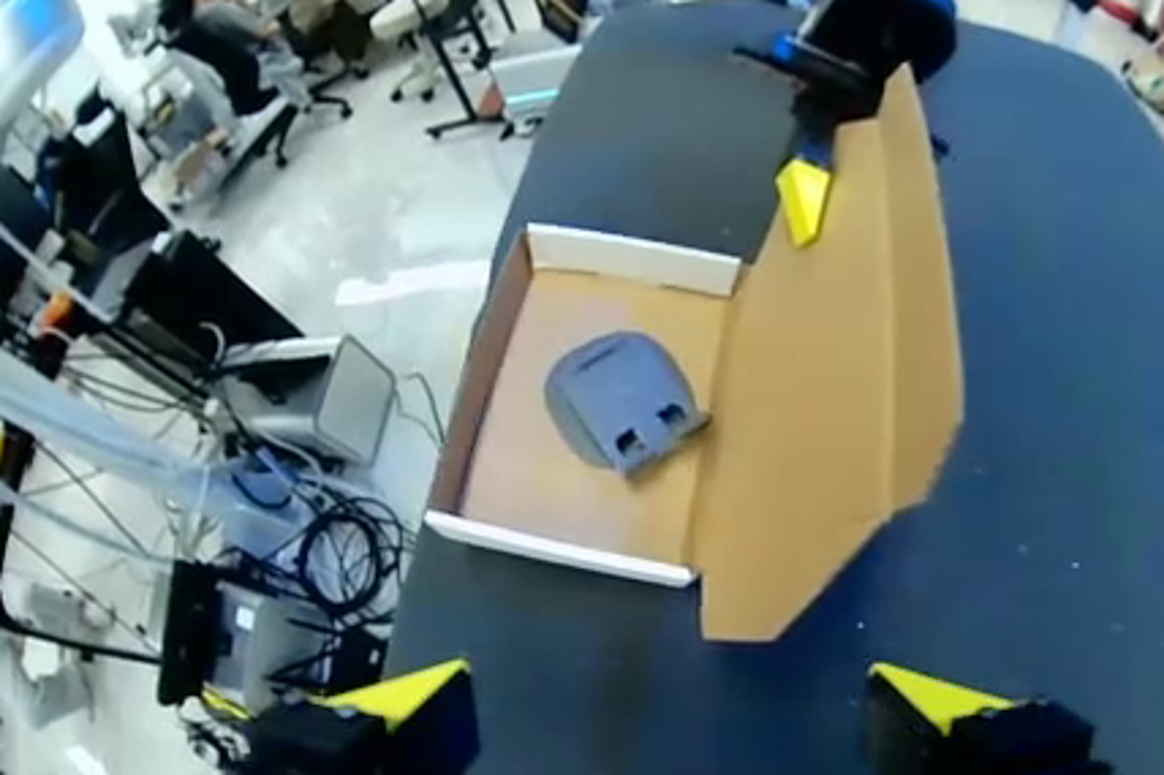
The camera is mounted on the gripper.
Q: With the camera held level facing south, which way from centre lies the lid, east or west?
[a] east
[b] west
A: b
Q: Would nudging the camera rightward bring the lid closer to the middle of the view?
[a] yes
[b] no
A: a
